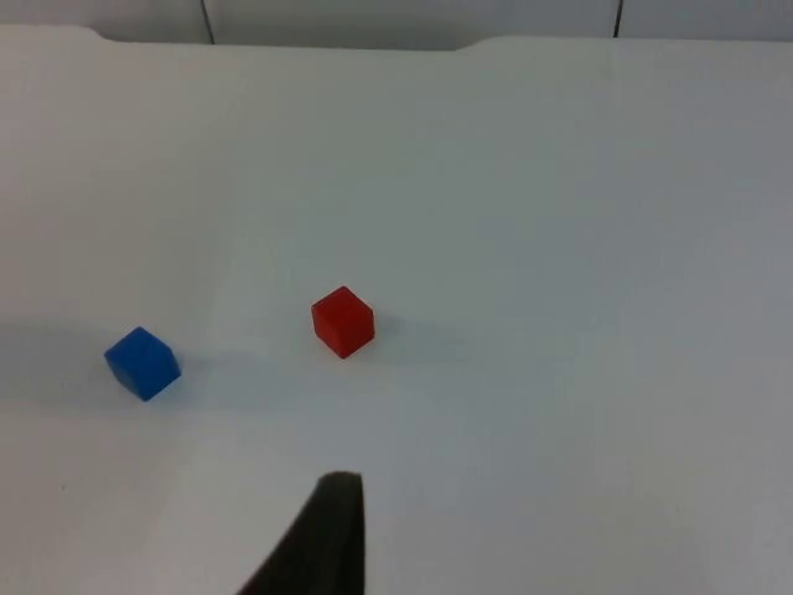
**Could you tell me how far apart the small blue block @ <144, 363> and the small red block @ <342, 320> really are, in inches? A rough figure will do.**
5 inches

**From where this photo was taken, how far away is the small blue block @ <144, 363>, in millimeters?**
468 millimeters

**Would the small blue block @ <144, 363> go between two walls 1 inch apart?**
Nope

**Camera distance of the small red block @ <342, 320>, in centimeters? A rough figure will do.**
48 centimeters

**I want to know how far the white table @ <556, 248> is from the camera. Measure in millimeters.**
554 millimeters

